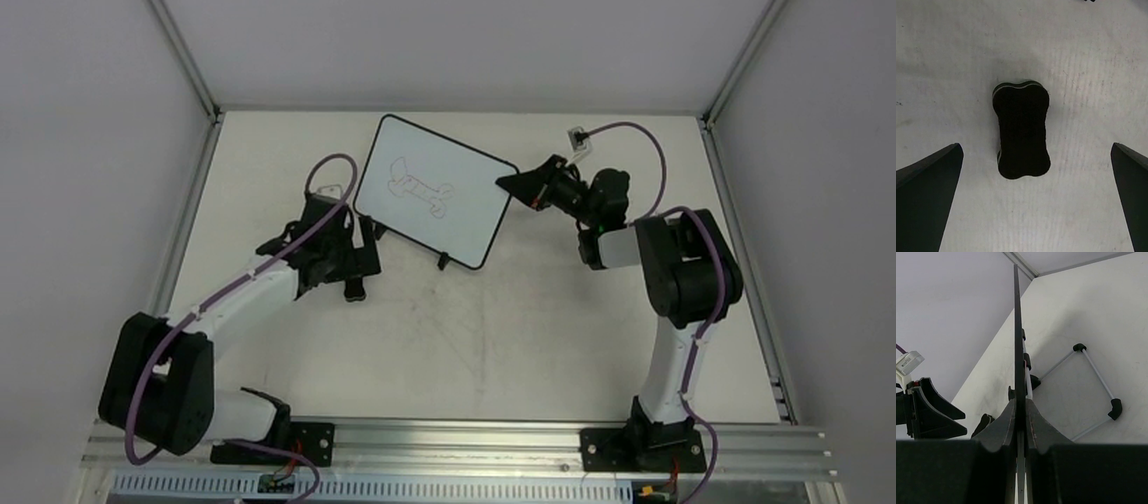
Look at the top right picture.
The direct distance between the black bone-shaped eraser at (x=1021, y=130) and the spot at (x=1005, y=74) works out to 43 millimeters.
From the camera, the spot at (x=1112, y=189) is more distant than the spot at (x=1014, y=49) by 43 millimeters.
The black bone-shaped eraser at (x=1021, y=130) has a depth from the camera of 183 millimeters.
